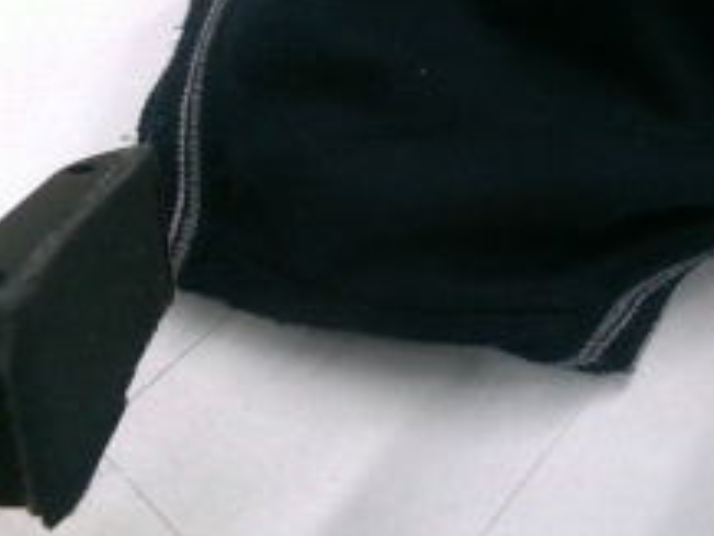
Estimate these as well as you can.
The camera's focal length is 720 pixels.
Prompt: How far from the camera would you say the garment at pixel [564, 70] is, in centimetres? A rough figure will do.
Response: ~19 cm

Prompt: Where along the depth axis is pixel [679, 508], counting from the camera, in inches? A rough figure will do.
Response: ~7 in

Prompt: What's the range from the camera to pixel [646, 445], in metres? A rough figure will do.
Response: ~0.19 m

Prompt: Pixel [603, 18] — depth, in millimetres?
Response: ~178 mm

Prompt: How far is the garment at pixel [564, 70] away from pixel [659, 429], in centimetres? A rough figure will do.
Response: ~10 cm

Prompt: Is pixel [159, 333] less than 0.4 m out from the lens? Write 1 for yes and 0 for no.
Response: 1

